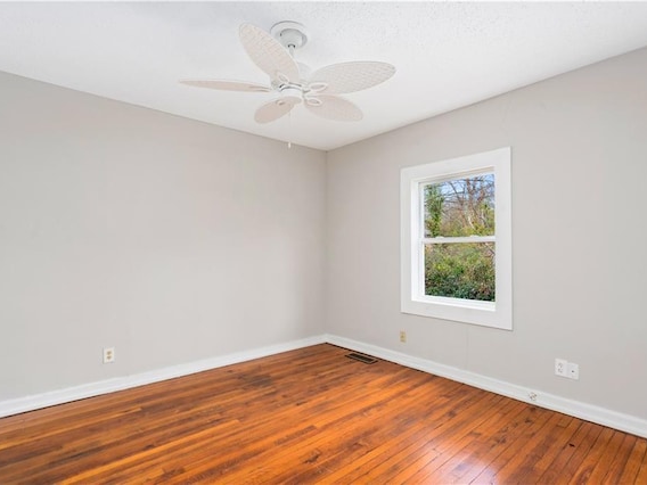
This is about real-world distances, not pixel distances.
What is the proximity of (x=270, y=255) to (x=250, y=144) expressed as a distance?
1.25 m

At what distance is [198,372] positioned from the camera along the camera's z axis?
351 cm

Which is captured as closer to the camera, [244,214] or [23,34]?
[23,34]

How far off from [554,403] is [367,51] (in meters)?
2.78

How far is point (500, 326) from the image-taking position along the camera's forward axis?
2.91 meters

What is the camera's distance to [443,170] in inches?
132

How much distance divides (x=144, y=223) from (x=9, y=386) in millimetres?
1495

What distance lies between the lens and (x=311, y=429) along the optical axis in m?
2.38

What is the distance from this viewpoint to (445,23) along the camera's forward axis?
2.02 metres

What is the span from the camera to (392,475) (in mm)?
1877

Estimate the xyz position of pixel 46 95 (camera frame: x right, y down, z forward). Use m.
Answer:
(-2.12, -1.13, 2.84)

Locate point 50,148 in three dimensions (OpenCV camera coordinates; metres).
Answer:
(-2.10, -0.72, 2.85)

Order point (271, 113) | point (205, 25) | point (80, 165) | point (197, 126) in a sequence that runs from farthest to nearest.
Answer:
point (197, 126) → point (80, 165) → point (271, 113) → point (205, 25)

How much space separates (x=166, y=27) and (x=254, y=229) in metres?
2.19

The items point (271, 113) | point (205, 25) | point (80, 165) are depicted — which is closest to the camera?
point (205, 25)

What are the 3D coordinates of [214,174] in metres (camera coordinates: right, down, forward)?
(-1.10, -0.69, 3.71)

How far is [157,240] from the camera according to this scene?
11.0ft

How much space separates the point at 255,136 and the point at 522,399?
355 cm

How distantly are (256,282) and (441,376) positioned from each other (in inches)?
83.1

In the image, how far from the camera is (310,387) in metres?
3.11

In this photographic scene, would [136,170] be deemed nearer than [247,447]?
No

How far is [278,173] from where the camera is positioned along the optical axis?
422cm
